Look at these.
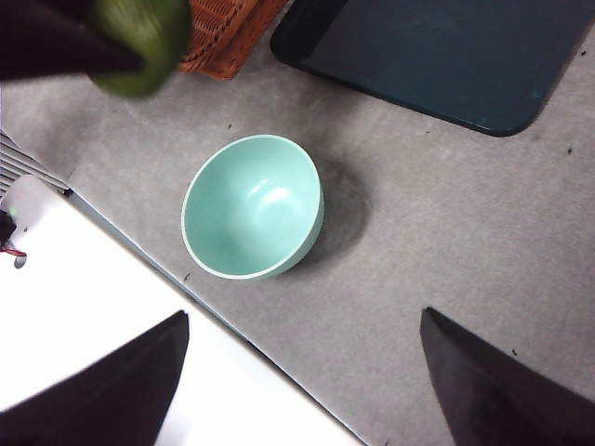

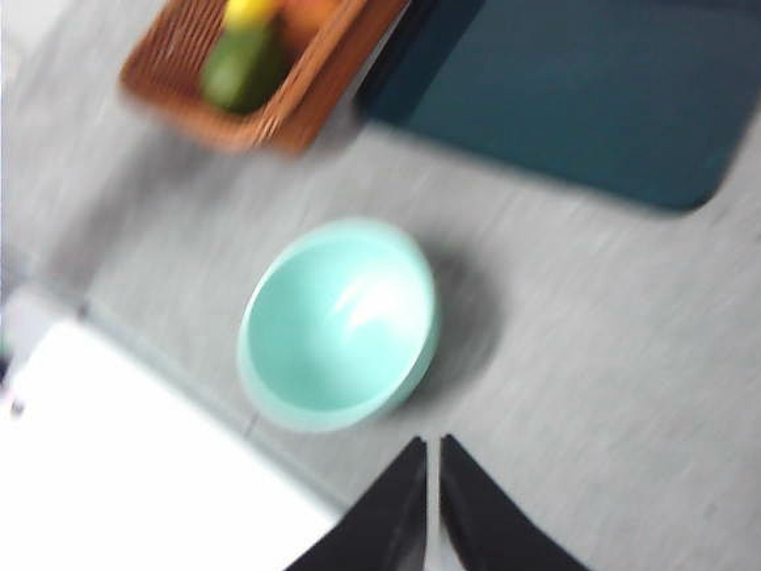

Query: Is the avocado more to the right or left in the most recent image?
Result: left
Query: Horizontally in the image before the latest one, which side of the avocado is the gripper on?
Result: right
